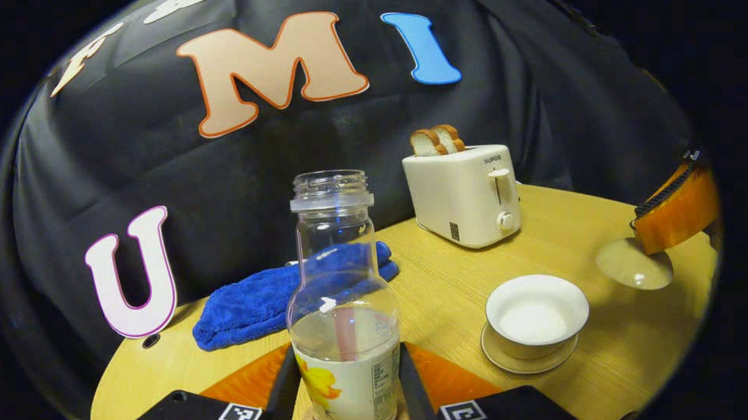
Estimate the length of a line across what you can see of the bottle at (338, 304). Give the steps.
Physical size ≈ 5.0 cm
Opposite edges: (288, 306), (397, 303)
Apparent size = √((397 - 288)² + (306 - 303)²) = 109 px
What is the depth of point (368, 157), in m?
0.47
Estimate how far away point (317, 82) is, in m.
0.38
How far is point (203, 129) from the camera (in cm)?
35.6
